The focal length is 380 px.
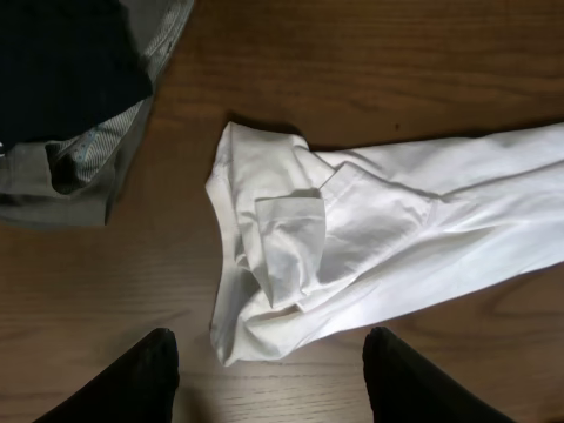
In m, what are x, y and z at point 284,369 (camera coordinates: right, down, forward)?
(0.003, 0.165, 0.398)

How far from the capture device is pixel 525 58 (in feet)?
1.358

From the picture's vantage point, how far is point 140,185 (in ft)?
1.199

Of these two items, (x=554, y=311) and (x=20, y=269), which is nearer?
(x=20, y=269)

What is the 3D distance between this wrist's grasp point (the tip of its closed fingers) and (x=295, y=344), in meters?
0.284

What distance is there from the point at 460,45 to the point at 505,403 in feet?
1.316

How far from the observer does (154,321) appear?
0.376m

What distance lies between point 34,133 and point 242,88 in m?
0.187

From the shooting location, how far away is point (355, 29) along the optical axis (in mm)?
386

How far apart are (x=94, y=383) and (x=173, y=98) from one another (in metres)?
0.339

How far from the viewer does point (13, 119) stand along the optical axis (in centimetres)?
25.6

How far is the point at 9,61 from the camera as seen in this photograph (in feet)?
0.822

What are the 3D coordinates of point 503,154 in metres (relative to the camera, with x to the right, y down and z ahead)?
(0.229, -0.059, 0.398)

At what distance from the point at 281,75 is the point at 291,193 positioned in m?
0.121

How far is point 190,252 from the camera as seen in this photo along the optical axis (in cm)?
37.7

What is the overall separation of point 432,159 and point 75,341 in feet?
1.310

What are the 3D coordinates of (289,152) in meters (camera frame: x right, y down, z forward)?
(0.007, -0.055, 0.355)

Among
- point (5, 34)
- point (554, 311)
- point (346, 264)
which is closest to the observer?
point (5, 34)

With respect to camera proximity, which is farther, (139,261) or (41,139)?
(139,261)

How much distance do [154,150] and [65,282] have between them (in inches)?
6.06

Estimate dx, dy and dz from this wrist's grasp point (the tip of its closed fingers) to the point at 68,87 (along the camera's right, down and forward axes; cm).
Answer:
(-14.6, -12.1, 16.6)

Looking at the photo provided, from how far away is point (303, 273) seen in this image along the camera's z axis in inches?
13.19

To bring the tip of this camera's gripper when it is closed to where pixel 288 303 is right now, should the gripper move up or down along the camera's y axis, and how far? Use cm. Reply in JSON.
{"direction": "down", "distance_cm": 4.6}

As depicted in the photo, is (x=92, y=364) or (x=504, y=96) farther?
(x=504, y=96)

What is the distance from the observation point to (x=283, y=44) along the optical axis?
376 millimetres

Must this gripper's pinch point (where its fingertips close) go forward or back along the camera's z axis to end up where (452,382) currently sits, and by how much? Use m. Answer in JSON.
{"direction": "back", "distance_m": 0.028}

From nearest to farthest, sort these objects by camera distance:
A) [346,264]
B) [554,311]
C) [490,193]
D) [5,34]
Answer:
[5,34]
[346,264]
[490,193]
[554,311]
